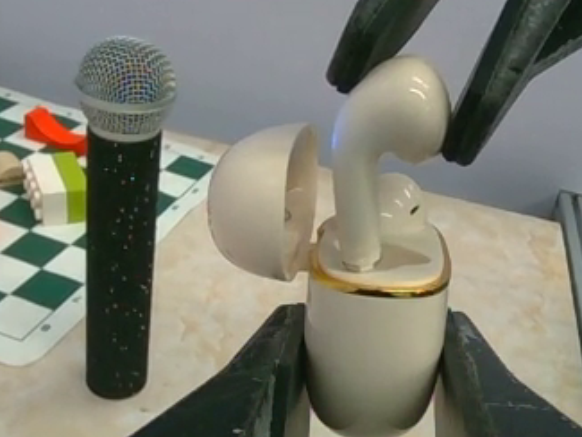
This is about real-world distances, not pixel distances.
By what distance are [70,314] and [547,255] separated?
17.16 inches

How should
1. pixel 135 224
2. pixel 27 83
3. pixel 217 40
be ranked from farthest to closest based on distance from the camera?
1. pixel 27 83
2. pixel 217 40
3. pixel 135 224

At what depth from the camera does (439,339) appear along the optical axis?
11.9cm

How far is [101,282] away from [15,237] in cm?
20.4

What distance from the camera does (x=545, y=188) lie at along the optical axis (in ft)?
2.770

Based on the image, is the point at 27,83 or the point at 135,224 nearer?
the point at 135,224

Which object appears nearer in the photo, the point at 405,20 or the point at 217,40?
the point at 405,20

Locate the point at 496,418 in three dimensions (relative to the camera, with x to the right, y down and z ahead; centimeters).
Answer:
(2.4, 2.3, 8.9)

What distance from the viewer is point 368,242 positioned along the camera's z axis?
0.114 m

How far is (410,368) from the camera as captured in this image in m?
0.115

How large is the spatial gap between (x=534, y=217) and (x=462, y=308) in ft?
0.651

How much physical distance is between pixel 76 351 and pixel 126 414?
68mm

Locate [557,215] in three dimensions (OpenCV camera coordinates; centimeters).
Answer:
(29.3, -0.3, 82.3)

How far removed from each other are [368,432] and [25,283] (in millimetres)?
517

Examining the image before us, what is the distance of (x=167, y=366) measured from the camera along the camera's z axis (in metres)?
0.539

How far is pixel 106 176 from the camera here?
16.75 inches

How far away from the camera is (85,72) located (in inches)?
15.72

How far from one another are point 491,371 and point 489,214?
0.701 meters

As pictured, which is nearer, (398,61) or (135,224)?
(398,61)

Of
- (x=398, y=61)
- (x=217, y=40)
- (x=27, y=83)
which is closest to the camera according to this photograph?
(x=398, y=61)

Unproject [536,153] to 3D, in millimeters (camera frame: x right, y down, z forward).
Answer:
(270, -71, 827)

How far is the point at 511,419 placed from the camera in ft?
0.290

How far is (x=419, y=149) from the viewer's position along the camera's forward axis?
0.346 ft
